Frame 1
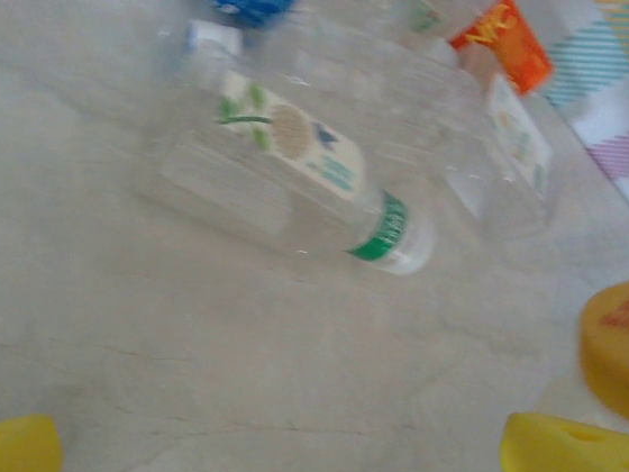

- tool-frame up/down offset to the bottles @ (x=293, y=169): 1.2 in up
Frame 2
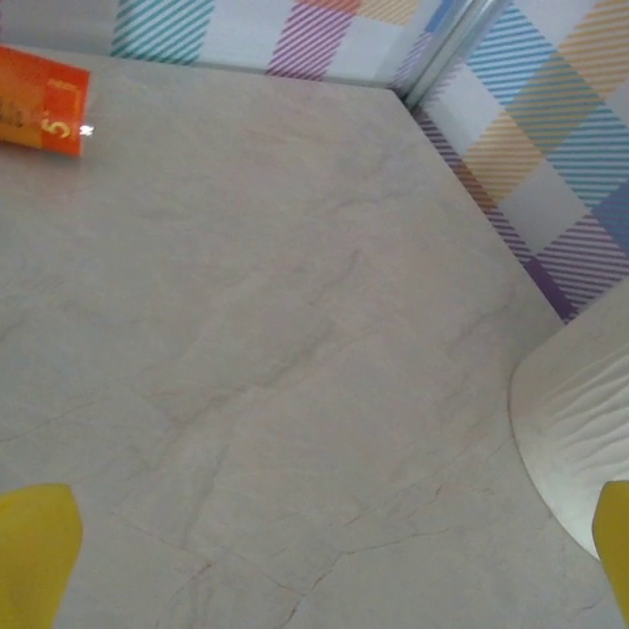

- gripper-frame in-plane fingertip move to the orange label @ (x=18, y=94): 7.7 in to the left / 2.2 in up
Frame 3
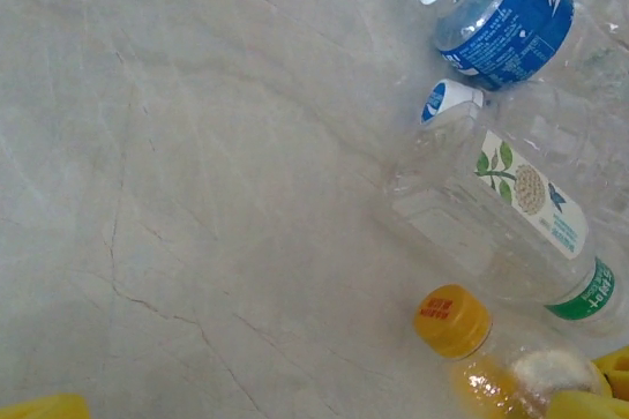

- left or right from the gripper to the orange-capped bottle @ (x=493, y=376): Right
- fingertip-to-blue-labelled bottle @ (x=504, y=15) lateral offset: 3.9 in to the right
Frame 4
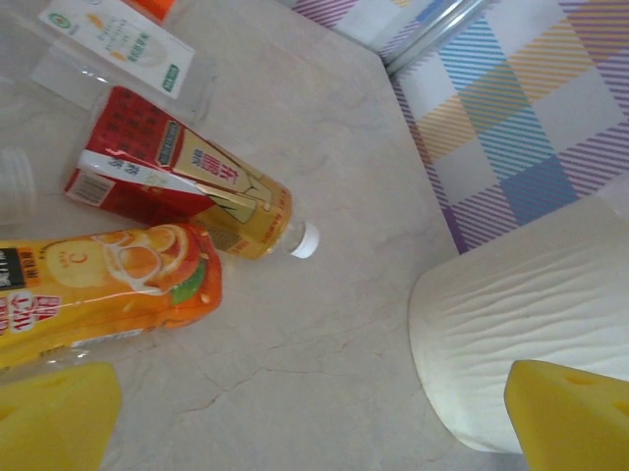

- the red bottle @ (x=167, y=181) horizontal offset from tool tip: 3.3 in to the left
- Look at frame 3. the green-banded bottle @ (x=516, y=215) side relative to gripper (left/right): Right
